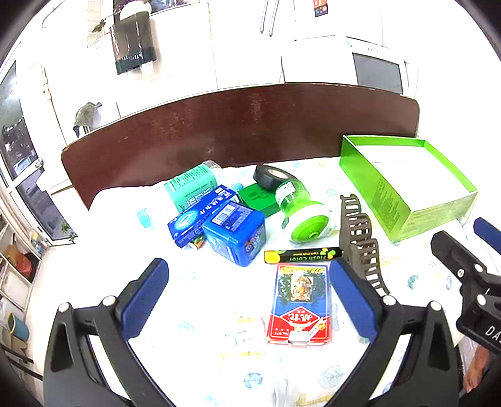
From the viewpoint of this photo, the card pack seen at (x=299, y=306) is 16.5cm away.
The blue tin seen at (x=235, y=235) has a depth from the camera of 19.5cm.
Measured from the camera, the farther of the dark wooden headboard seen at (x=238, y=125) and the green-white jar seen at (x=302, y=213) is the dark wooden headboard.
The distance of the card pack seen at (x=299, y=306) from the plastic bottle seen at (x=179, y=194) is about 21.5cm.
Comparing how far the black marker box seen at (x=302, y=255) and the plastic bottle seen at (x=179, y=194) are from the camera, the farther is the plastic bottle.
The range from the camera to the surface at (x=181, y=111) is 26.6cm.
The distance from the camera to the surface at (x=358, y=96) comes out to 27.3cm.
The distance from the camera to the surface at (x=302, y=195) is 23.4cm.
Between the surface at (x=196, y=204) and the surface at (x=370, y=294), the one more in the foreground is the surface at (x=370, y=294).
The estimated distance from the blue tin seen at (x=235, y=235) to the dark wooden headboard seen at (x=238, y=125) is 19.0cm.
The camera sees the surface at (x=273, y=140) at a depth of 32.0cm.
